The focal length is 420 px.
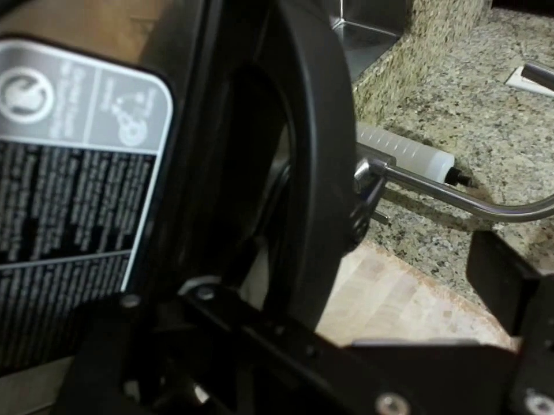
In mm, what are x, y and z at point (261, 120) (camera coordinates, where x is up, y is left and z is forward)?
(27, 5, 129)

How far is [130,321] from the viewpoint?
101 mm

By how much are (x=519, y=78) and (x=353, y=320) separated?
0.625 m

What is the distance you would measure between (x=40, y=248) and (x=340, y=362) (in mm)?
75

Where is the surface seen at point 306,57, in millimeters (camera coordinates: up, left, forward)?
(40, -8, 113)

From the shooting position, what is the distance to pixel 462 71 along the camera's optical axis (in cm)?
84.5

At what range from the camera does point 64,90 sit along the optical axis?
9.2cm

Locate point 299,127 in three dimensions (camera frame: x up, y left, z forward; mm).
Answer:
(21, -6, 112)

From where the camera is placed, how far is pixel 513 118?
0.743m

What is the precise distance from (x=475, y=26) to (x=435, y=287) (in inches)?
28.07

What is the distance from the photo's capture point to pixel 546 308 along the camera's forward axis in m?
0.098

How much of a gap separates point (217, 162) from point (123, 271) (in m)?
0.043

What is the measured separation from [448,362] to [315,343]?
29 millimetres

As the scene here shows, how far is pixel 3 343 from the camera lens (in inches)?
4.27

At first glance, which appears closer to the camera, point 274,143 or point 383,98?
point 274,143

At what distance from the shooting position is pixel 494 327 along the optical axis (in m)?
0.474

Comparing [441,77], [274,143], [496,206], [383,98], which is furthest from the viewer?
[441,77]

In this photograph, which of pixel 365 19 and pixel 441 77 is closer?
pixel 365 19

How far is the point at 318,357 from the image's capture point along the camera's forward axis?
3.27 inches

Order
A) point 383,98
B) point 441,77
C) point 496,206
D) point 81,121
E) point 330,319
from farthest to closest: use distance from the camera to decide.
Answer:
point 441,77, point 383,98, point 496,206, point 330,319, point 81,121

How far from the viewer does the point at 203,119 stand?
121 mm

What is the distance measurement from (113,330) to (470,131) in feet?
2.496

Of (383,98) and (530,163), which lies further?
(383,98)
